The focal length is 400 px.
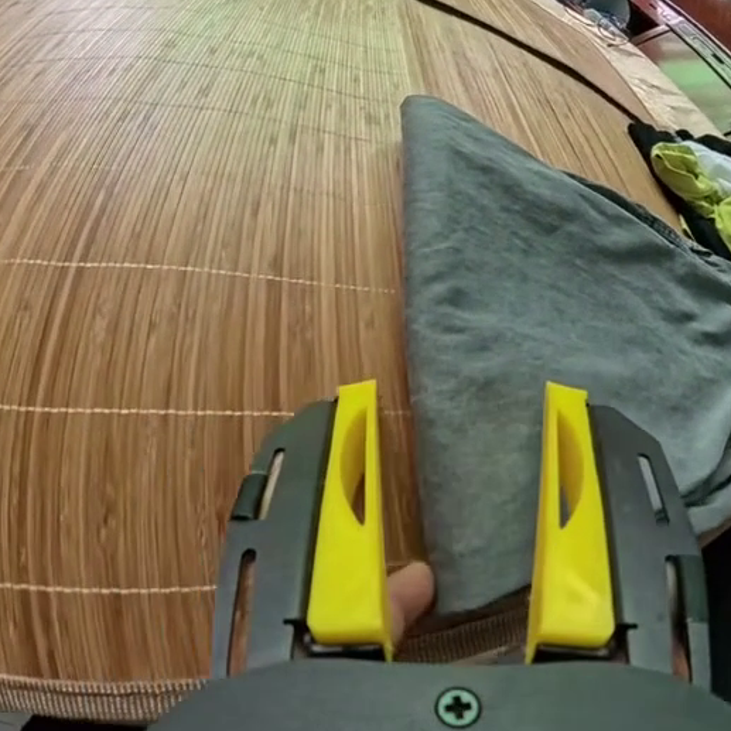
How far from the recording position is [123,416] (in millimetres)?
168

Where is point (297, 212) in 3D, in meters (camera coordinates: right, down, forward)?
(-0.046, -0.097, 0.248)

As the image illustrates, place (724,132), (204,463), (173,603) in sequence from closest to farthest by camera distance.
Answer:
(173,603) < (204,463) < (724,132)

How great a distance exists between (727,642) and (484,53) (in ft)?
2.906

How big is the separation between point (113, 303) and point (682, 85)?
1.953 m

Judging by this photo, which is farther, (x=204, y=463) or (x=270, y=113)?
(x=270, y=113)

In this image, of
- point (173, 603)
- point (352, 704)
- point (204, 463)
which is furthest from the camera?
point (204, 463)

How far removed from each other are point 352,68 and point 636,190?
46.4cm

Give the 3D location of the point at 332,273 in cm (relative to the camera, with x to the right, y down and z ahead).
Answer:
(-2.0, -5.4, 23.7)

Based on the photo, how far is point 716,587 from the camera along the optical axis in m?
0.308

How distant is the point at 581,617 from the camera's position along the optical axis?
5.4 cm

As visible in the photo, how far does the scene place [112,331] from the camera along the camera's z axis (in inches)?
7.14

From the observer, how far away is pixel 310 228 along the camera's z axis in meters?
0.246

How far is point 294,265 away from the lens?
0.231 metres

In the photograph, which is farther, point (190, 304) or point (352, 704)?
point (190, 304)

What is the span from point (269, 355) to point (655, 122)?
1.245 m

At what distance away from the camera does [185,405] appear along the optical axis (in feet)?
0.589

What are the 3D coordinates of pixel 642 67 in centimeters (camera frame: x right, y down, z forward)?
(101.9, -125.3, 108.5)

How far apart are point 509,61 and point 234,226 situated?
60.0 centimetres

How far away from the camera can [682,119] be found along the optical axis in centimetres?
92.1

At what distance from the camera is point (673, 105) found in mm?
966

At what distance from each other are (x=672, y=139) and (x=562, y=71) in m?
0.275

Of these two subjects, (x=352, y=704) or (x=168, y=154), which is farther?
(x=168, y=154)
